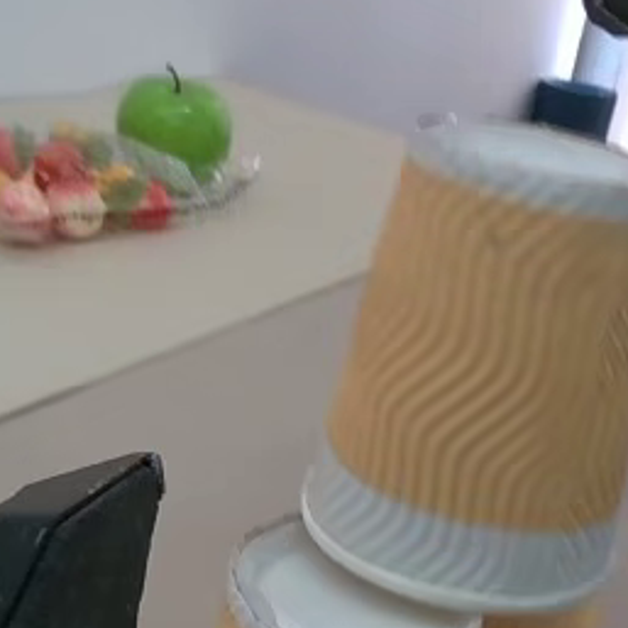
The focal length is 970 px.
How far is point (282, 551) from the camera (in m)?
0.194
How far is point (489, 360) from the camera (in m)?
0.170
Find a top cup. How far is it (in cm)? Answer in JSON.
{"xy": [463, 487], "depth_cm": 17.9}
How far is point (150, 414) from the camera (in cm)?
40.1
